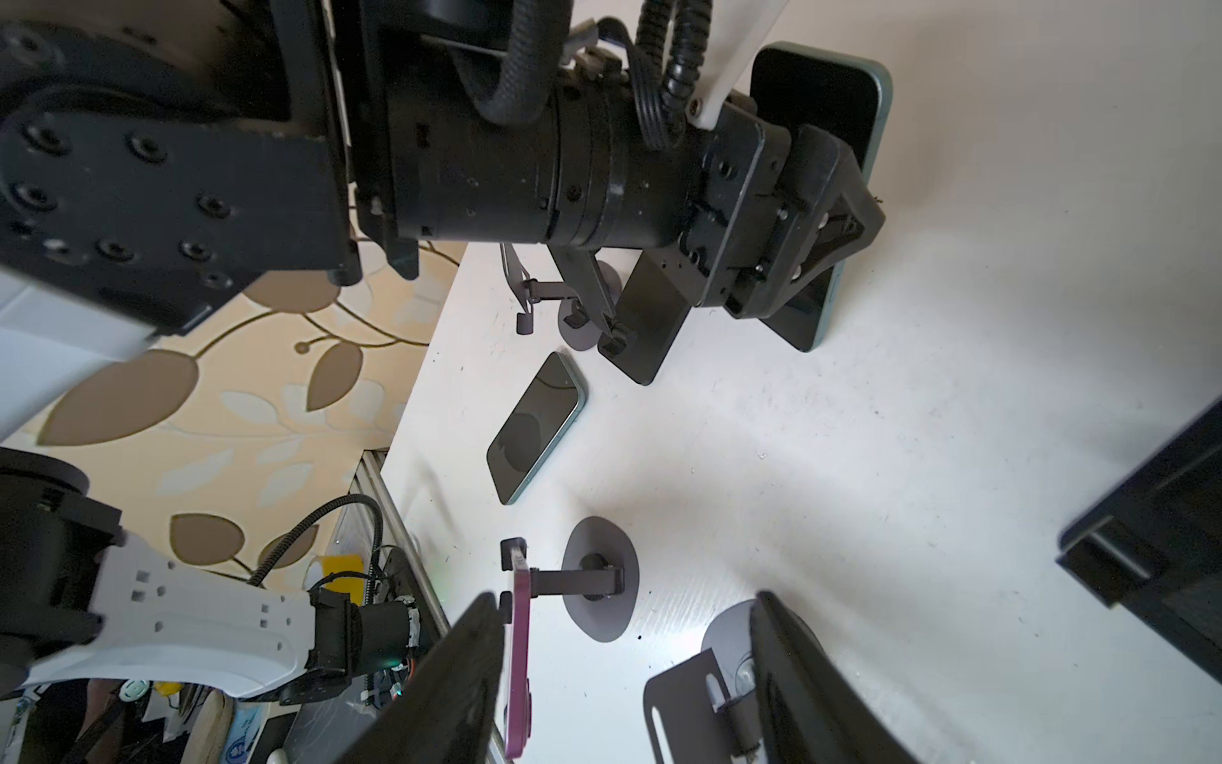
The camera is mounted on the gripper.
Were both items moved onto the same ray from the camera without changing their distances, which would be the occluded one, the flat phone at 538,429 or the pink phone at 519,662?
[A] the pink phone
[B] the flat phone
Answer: B
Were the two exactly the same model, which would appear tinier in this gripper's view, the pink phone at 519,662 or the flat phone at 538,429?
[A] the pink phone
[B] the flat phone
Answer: B
